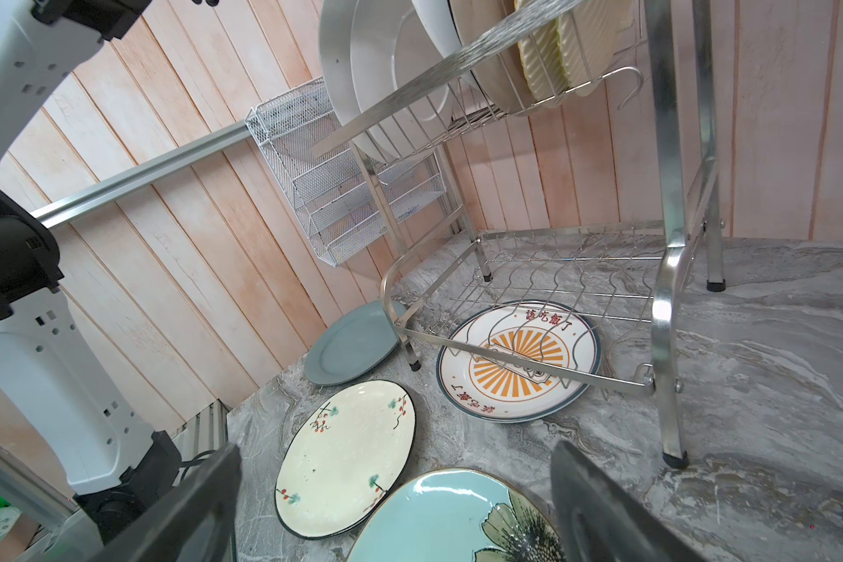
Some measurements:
**Question:** Alignment check: must the painted flower at (515, 527) move left or right in the picture to be in line with the fixed gripper?
**Answer:** Left.

**Question:** If the painted flower at (515, 527) were slid to the white sunburst plate at (531, 328), which way would it move in the image, down or up?
**Answer:** Up.

**Question:** To avoid the white sunburst plate at (531, 328), does the gripper go right or left?
**Answer:** Left.

**Question:** Suppose the gripper extends 7 cm forward. Do the fingertips end up beyond the point level with the painted flower at (515, 527)?
**Answer:** No.

